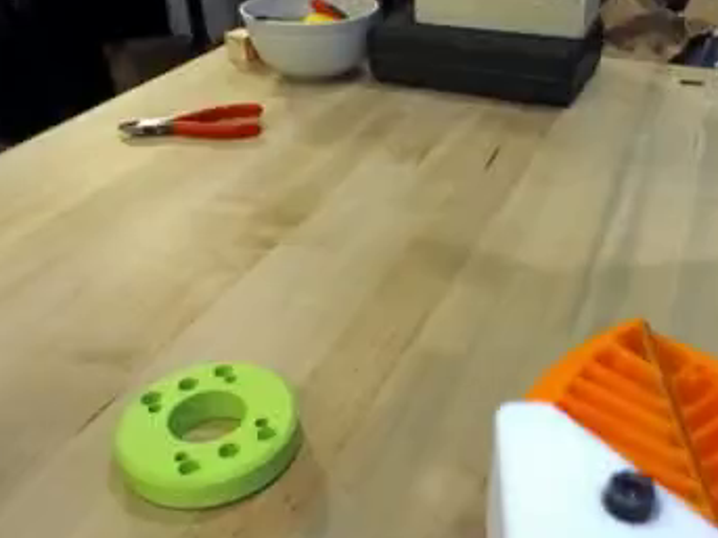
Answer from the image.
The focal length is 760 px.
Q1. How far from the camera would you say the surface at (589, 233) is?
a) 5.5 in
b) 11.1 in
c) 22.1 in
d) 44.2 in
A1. c)

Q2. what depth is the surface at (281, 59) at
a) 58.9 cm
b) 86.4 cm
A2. b)

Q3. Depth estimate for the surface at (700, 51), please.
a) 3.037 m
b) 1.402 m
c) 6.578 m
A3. b)

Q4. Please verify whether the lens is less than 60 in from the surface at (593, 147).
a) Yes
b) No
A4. a)

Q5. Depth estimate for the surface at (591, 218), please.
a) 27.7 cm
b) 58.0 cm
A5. b)

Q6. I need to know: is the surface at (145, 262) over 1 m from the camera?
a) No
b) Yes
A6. a)

